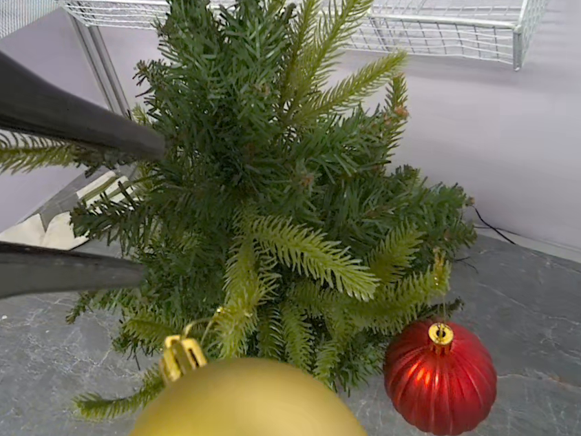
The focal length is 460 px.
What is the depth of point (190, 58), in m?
0.25
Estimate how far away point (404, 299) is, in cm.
23.5
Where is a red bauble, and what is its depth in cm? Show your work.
Position in the image: (439, 372)
Edge pixels: (439, 322), (439, 434)
Span in the image = 434 − 322 = 112 px
Actual span ≈ 5.4 cm
Distance from the camera = focal length × actual span / span in the image = 460 × 5.4 / 112 = 22.2 cm
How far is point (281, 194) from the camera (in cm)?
23.8
